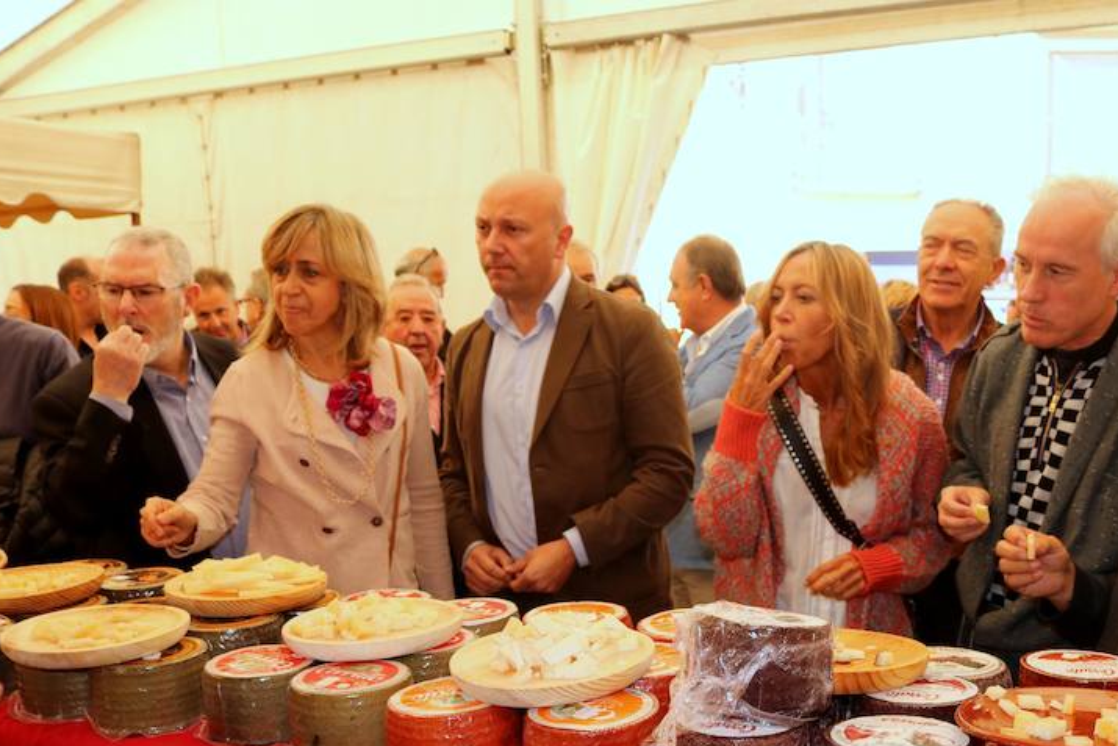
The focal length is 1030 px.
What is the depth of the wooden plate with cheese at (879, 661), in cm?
155.7
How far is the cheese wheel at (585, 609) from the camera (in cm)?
205.7
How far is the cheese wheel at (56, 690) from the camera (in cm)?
184.8
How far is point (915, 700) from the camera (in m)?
1.505
